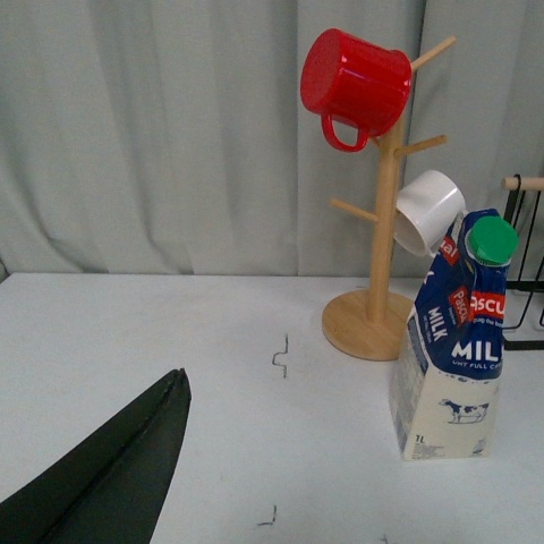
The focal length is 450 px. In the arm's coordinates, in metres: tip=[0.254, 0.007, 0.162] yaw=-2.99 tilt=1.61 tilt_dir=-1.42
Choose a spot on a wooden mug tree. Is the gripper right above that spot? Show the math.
Wooden mug tree: pixel (364, 322)
Where the gripper would land: below the picture
Error right in the picture ≈ 0.047 m
Error up in the picture ≈ 0.353 m
Picture right, in the arm's axes = (cos(yaw), sin(yaw)) = (cos(-2.99), sin(-2.99)) = (-0.989, -0.151)
Picture up, in the arm's axes = (-sin(yaw), cos(yaw)) = (0.151, -0.989)
Move = error right × picture right + error up × picture up = 0.047 × (-0.989, -0.151) + 0.353 × (0.151, -0.989) = (0.007, -0.356) m
Goal = tip + move = (0.254, 0.007) + (0.007, -0.356) = (0.261, -0.349) m
Distance to move = √(0.007² + (-0.356)²) = 0.356 m
Lined up (within 0.02 m)? 0.356 ≥ 0.02, so no
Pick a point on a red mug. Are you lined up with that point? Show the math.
Red mug: pixel (354, 79)
Where the gripper would land: below the picture
Error right in the picture ≈ 0.015 m
Error up in the picture ≈ 0.294 m
Picture right, in the arm's axes = (cos(yaw), sin(yaw)) = (cos(-2.99), sin(-2.99)) = (-0.989, -0.151)
Picture up, in the arm's axes = (-sin(yaw), cos(yaw)) = (0.151, -0.989)
Move = error right × picture right + error up × picture up = 0.015 × (-0.989, -0.151) + 0.294 × (0.151, -0.989) = (0.030, -0.293) m
Goal = tip + move = (0.254, 0.007) + (0.030, -0.293) = (0.284, -0.286) m
Distance to move = √(0.030² + (-0.293)²) = 0.295 m
Lined up (within 0.02 m)? 0.295 ≥ 0.02, so no
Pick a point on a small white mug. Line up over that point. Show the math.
Small white mug: pixel (430, 203)
Where the gripper would land: below the picture
Error right in the picture ≈ 0.102 m
Error up in the picture ≈ 0.354 m
Picture right, in the arm's axes = (cos(yaw), sin(yaw)) = (cos(-2.99), sin(-2.99)) = (-0.989, -0.151)
Picture up, in the arm's axes = (-sin(yaw), cos(yaw)) = (0.151, -0.989)
Move = error right × picture right + error up × picture up = 0.102 × (-0.989, -0.151) + 0.354 × (0.151, -0.989) = (-0.047, -0.366) m
Goal = tip + move = (0.254, 0.007) + (-0.047, -0.366) = (0.207, -0.359) m
Distance to move = √((-0.047)² + (-0.366)²) = 0.369 m
Already lined up (within 0.02 m)? 0.369 ≥ 0.02, so no
